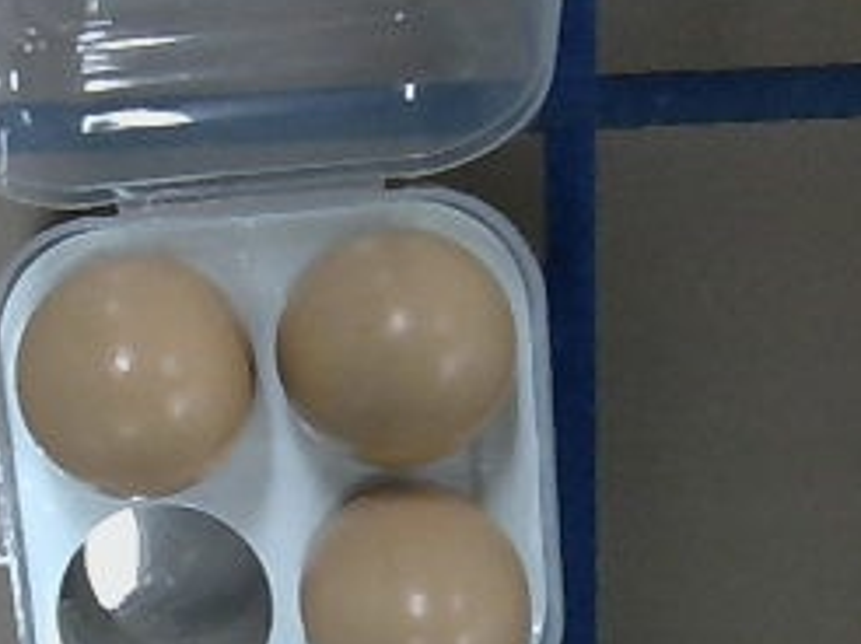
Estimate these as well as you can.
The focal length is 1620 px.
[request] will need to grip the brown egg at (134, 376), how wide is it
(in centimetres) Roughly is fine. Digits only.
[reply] 4
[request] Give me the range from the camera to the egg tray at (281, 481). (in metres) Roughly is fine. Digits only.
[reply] 0.30
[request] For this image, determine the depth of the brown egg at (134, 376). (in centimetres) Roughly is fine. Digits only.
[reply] 27
